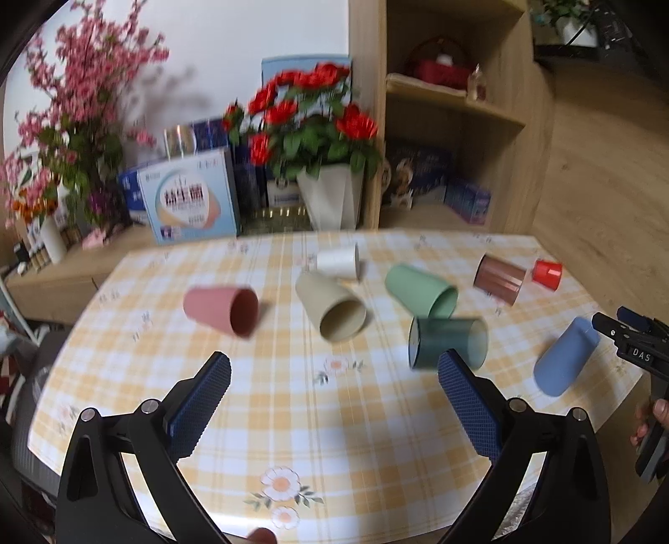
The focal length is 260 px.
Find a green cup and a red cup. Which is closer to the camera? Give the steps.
Green cup: at (423, 293), depth: about 33.8 cm
Red cup: at (228, 310), depth: about 30.2 cm
Comparison: 30.2 < 33.8
Answer: red cup
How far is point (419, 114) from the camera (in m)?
0.728
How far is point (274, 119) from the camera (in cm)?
38.6
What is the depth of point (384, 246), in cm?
55.8
